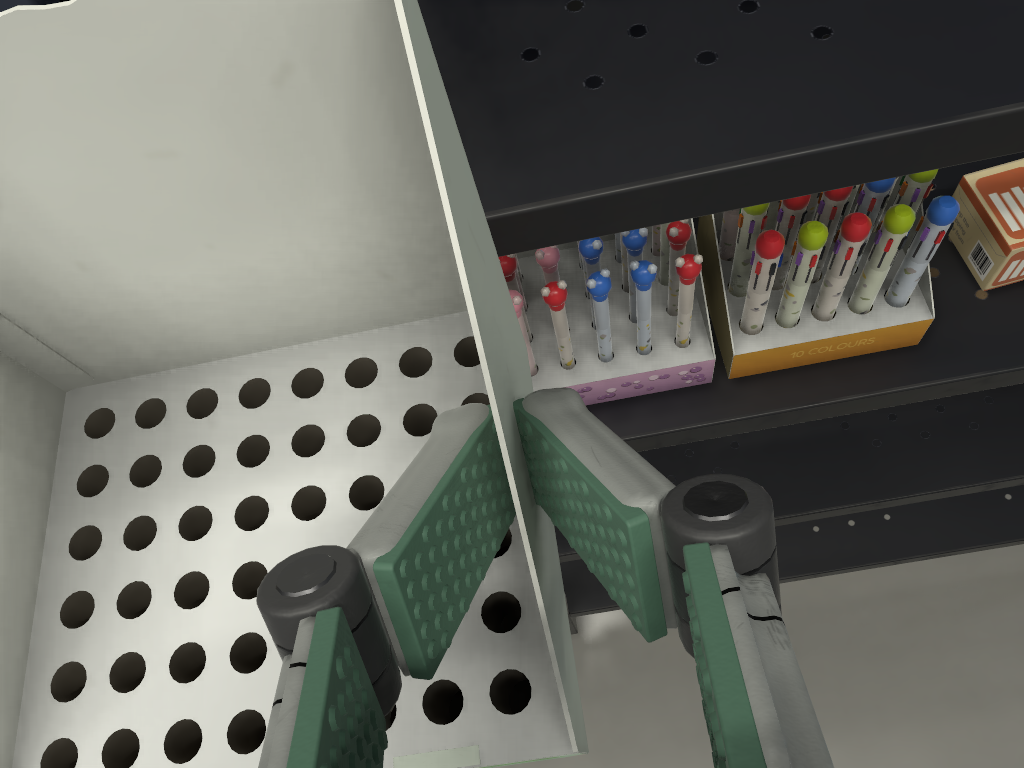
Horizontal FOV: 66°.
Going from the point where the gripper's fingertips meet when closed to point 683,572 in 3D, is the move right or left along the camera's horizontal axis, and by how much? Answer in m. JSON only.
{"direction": "right", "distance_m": 0.023}

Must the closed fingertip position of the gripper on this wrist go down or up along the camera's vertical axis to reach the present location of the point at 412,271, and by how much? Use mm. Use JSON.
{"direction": "up", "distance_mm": 44}

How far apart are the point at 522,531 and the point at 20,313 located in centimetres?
13.1

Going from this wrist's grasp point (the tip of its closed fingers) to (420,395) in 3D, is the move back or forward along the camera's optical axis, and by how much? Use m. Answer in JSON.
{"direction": "forward", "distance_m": 0.040}

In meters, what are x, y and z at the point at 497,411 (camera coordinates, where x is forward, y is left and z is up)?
(0.130, 0.002, -0.005)

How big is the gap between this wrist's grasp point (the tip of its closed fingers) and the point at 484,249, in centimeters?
4.5

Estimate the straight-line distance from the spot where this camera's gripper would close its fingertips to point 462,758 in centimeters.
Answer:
6.0

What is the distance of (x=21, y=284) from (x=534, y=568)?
129mm

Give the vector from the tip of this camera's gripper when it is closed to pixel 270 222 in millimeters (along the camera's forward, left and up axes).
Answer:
(8, 52, 51)

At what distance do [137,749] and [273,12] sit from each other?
16.4 centimetres

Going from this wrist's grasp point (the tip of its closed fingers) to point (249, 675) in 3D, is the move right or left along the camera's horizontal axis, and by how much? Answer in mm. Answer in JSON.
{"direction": "left", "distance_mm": 59}

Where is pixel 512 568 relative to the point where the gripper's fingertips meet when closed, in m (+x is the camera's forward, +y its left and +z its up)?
(0.018, 0.001, -0.024)

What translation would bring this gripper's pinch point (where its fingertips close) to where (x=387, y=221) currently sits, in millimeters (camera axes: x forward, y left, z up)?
(13, 28, 52)

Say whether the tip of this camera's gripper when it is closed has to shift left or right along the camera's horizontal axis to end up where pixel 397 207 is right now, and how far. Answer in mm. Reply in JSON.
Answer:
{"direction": "left", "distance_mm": 25}

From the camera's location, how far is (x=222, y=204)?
6.27 inches

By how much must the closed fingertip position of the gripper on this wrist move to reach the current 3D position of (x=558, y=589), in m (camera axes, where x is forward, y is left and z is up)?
(0.024, -0.009, -0.030)

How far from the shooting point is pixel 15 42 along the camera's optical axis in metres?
0.12

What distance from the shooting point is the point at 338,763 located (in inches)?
3.67

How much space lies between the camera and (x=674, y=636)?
1.20 m

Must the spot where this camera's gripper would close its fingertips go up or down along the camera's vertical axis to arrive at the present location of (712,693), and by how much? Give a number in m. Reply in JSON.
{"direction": "down", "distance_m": 0.017}
